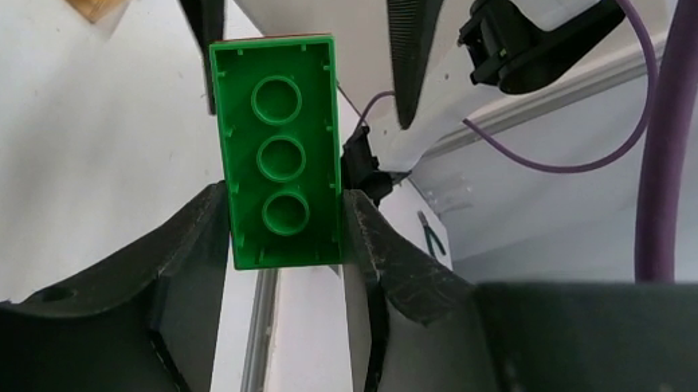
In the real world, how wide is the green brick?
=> 3.1 centimeters
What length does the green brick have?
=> 6.1 centimeters
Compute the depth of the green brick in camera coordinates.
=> 13.9 centimeters
